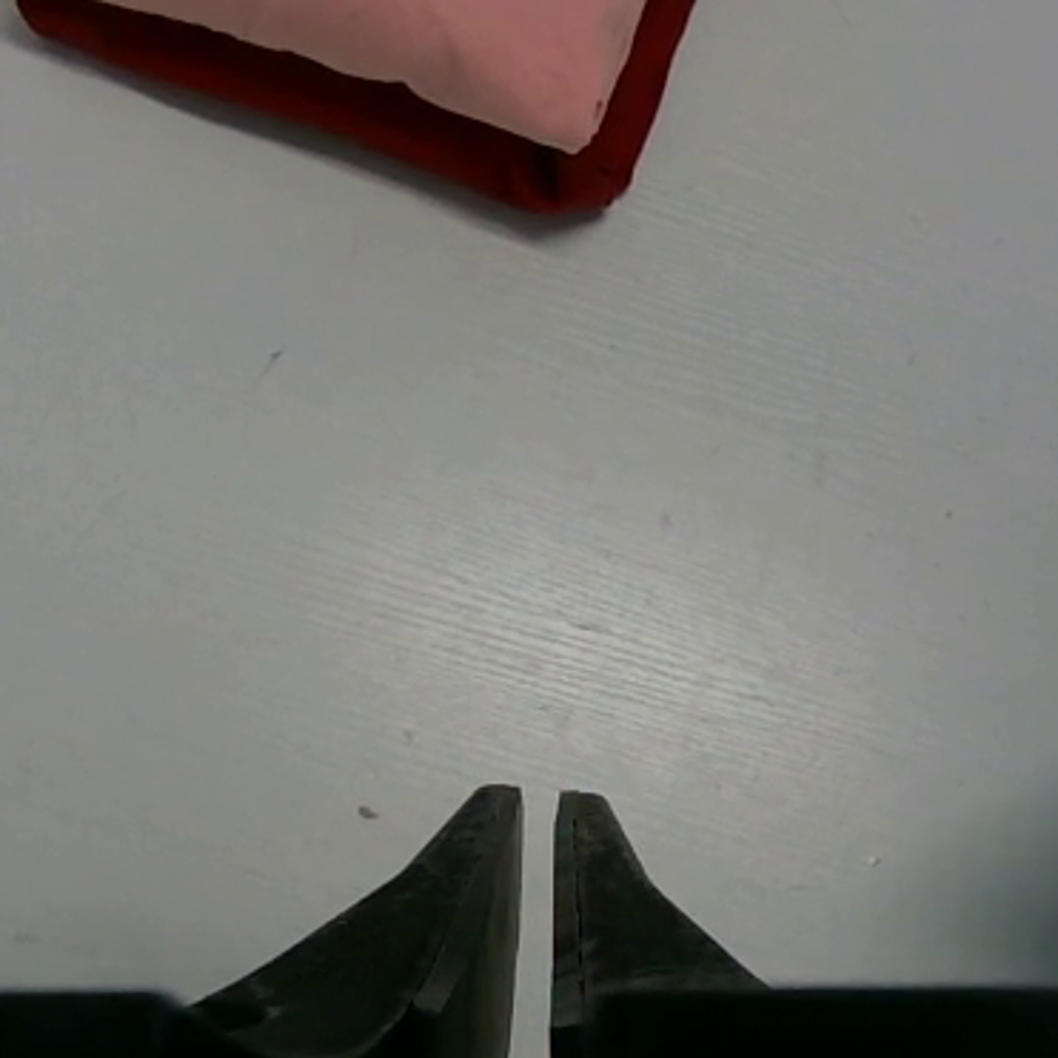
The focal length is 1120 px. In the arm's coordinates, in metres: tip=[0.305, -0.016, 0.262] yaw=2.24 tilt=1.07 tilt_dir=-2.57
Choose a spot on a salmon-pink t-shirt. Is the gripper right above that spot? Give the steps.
Salmon-pink t-shirt: at (526, 67)
Going straight down, the gripper lands at: (439, 861)
Offset right in the image ≈ 0.017 m
Offset up in the image ≈ 0.252 m
Image right, in the arm's axes = (cos(yaw), sin(yaw)) = (cos(2.24), sin(2.24)) = (-0.620, 0.784)
Image up, in the arm's axes = (-sin(yaw), cos(yaw)) = (-0.784, -0.620)
Move = offset right × image right + offset up × image up = 0.017 × (-0.620, 0.784) + 0.252 × (-0.784, -0.620) = (-0.208, -0.143) m
Target = tip + move = (0.305, -0.016) + (-0.208, -0.143) = (0.097, -0.159) m
Length of the move = √((-0.208)² + (-0.143)²) = 0.252 m
Lined up (within 0.02 m)? 0.252 ≥ 0.02, so no
